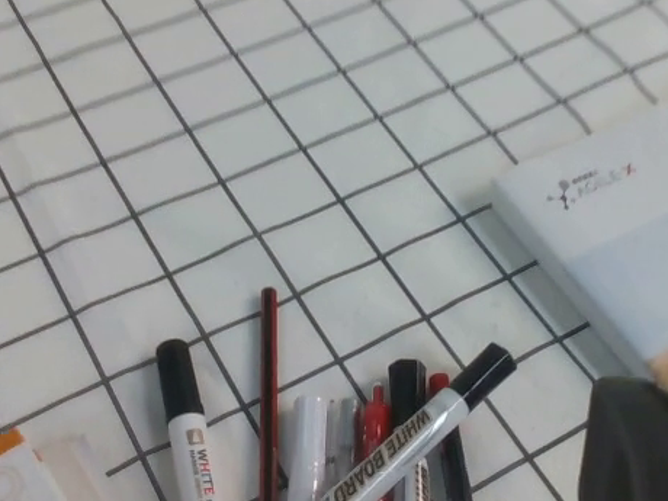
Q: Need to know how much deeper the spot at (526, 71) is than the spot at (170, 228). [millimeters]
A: 72 millimetres
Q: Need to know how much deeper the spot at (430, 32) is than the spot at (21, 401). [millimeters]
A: 139 millimetres
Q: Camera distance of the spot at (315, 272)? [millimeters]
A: 419 millimetres
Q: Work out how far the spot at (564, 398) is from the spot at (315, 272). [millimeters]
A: 126 millimetres
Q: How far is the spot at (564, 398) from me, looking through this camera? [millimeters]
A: 389 millimetres
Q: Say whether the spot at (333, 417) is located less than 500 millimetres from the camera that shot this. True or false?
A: true
